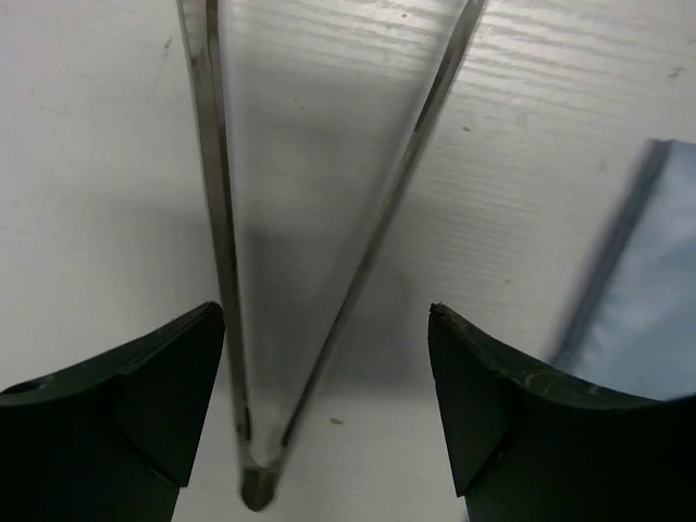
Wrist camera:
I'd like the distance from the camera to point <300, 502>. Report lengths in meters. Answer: around 0.225 meters
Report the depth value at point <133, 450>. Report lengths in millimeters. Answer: around 86 millimeters
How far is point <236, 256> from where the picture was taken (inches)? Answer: around 6.7 inches
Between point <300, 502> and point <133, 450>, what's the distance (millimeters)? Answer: around 166 millimeters
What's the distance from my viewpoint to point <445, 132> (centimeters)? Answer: around 14.5 centimeters
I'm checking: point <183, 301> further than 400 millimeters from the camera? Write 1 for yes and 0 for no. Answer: 0
